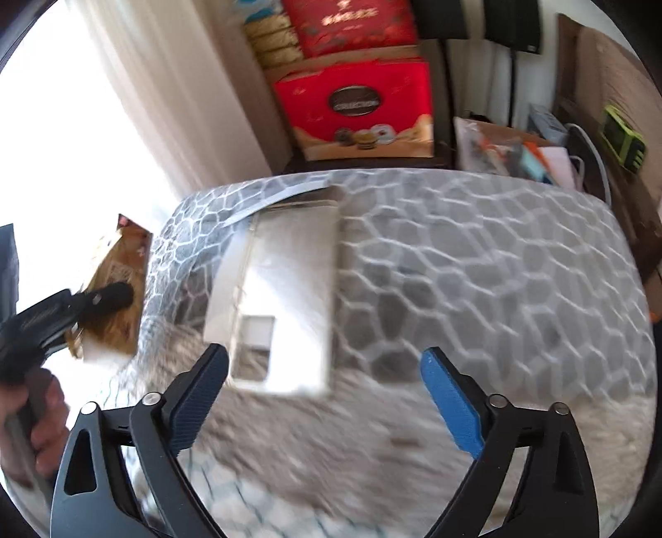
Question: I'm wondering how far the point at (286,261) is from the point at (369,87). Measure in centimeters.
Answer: roughly 45 cm

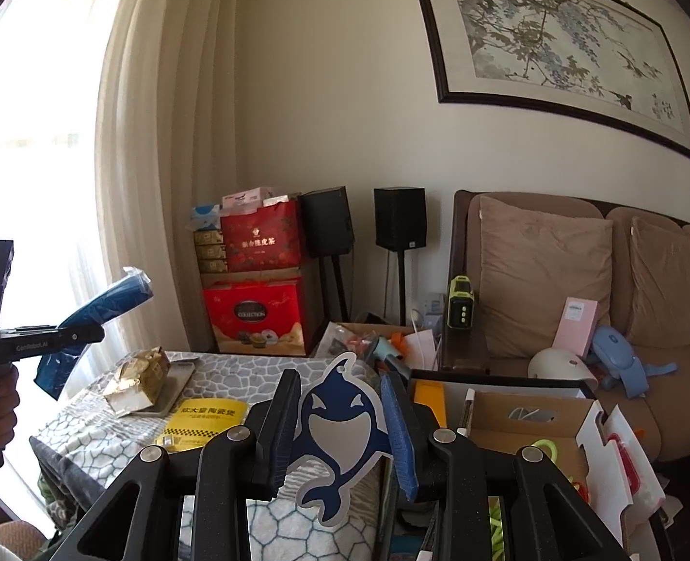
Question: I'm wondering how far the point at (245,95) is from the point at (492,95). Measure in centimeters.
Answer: roughly 110 cm

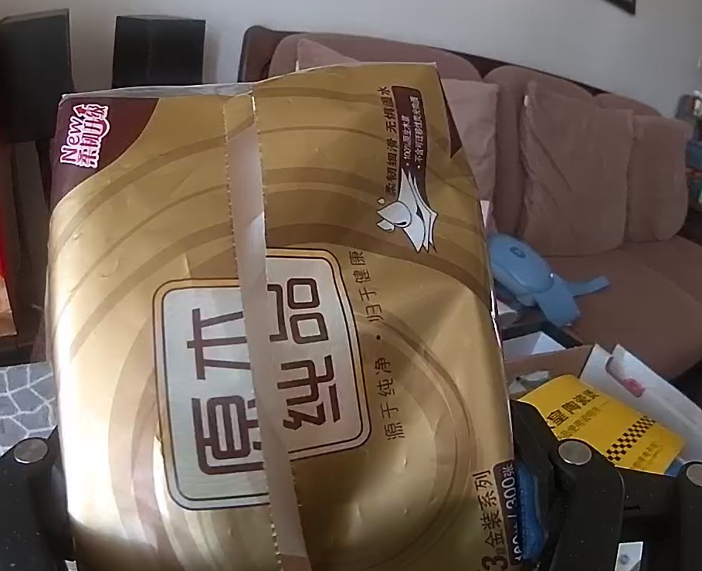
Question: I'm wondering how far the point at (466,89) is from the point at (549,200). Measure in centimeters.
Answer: roughly 40 cm

